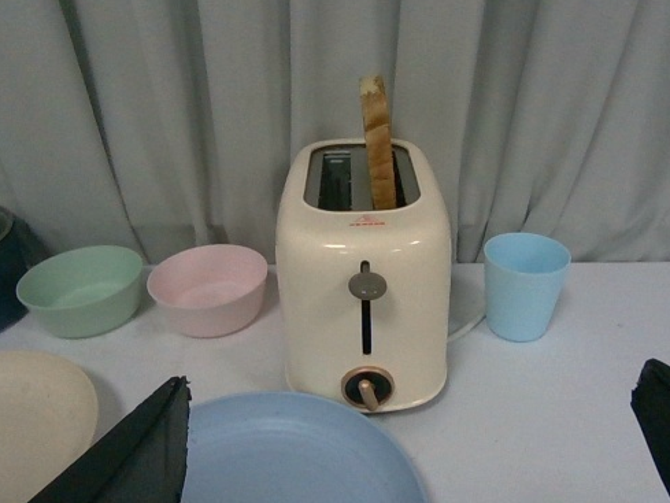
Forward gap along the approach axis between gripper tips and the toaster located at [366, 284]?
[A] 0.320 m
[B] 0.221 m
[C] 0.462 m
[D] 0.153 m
B
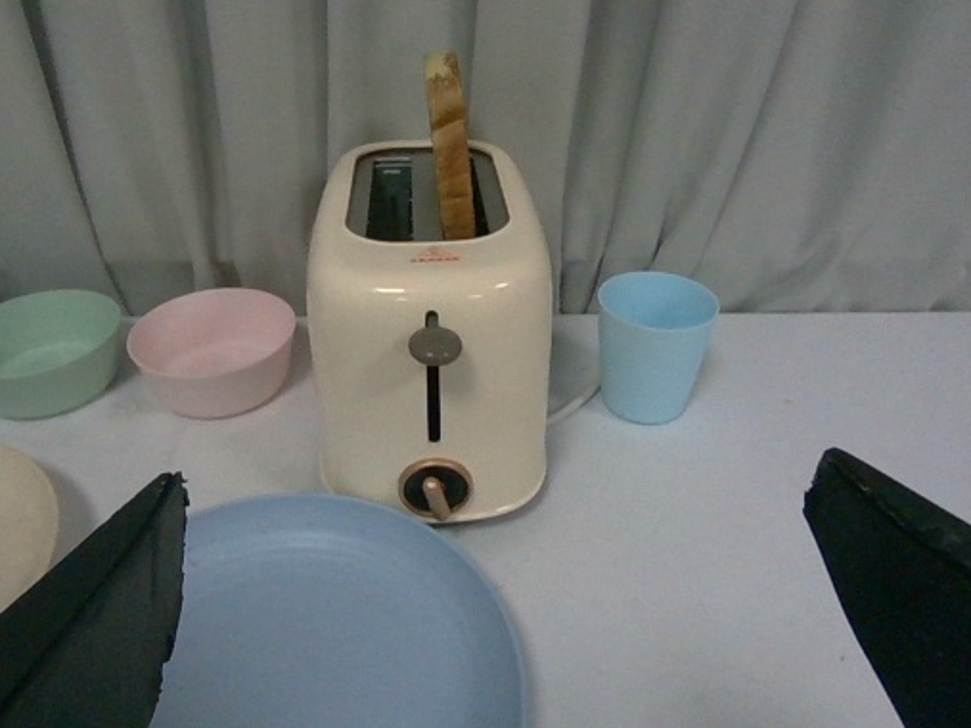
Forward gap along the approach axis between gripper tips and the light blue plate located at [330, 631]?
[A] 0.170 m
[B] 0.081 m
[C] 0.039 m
A
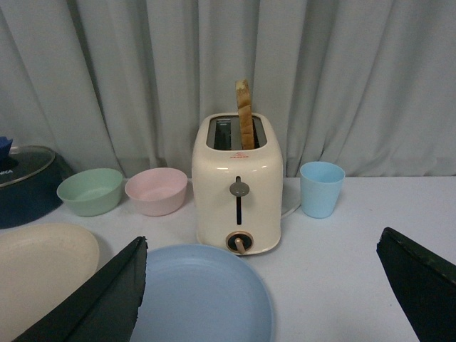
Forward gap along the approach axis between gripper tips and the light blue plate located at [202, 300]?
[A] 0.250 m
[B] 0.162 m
B
